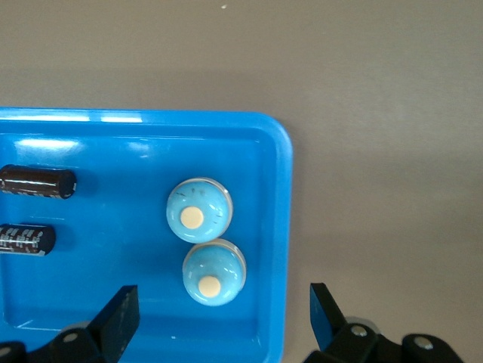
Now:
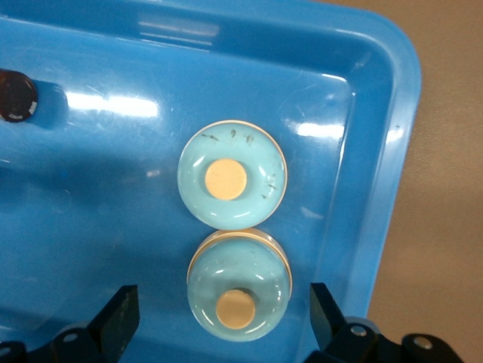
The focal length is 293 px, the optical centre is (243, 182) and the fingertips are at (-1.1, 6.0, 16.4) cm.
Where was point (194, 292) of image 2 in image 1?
[186, 279]
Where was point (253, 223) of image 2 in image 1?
[213, 237]
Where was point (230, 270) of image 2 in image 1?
[204, 265]
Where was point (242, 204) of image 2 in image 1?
[204, 228]
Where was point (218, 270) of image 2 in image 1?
[197, 266]
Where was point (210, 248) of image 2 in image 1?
[193, 254]
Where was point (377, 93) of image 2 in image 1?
[270, 154]
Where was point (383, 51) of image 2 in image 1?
[267, 133]
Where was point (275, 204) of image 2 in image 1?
[225, 224]
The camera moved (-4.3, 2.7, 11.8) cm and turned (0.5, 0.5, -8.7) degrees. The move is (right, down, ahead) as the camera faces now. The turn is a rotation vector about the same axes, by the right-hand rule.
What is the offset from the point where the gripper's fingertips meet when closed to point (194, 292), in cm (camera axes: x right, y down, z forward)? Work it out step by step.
In image 1: (186, 279)
Lens distortion: small
With the camera's turn undone = (186, 279) rotated by (-0.5, -0.5, 8.7) degrees = (169, 272)
Disparity in x = 169 - 194 = -25 px
Pixels from centre = 169 - 243 = -74 px
Depth = (focal length * move right - pixels from centre * move ahead) / disparity = (293 * (-4.3) - (-74) * 11.8) / (-25) = (-1259.9 - (-873.2)) / (-25) = -386.7 / (-25) = 15.5 cm
Right of the camera = (x - centre x) * depth / focal length = (194 - 243) * 15.5 / 293 = -2.6 cm
Down from the camera = (y - centre y) * depth / focal length = (292 - 182) * 15.5 / 293 = 5.8 cm
Offset = (right, down, depth) - fingertips = (-2.6, 5.8, 15.5) - (-1.1, 6.0, 16.4) = (-1.5, -0.2, -0.9) cm
Would the fingertips close on that exact spot? yes
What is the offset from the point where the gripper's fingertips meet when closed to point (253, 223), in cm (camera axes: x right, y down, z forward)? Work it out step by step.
In image 1: (213, 237)
Lens distortion: small
With the camera's turn undone = (213, 237) rotated by (-0.5, -0.5, 8.7) degrees = (202, 234)
Disparity in x = 202 - 253 = -51 px
Pixels from centre = 202 - 243 = -41 px
Depth = (focal length * move right - pixels from centre * move ahead) / disparity = (293 * (-4.3) - (-41) * 11.8) / (-51) = (-1259.9 - (-483.8)) / (-51) = -776.1 / (-51) = 15.2 cm
Right of the camera = (x - centre x) * depth / focal length = (253 - 243) * 15.2 / 293 = 0.5 cm
Down from the camera = (y - centre y) * depth / focal length = (223 - 182) * 15.2 / 293 = 2.1 cm
Offset = (right, down, depth) - fingertips = (0.5, 2.1, 15.2) - (-1.1, 6.0, 16.4) = (1.6, -3.9, -1.2) cm
Would the fingertips close on that exact spot? no
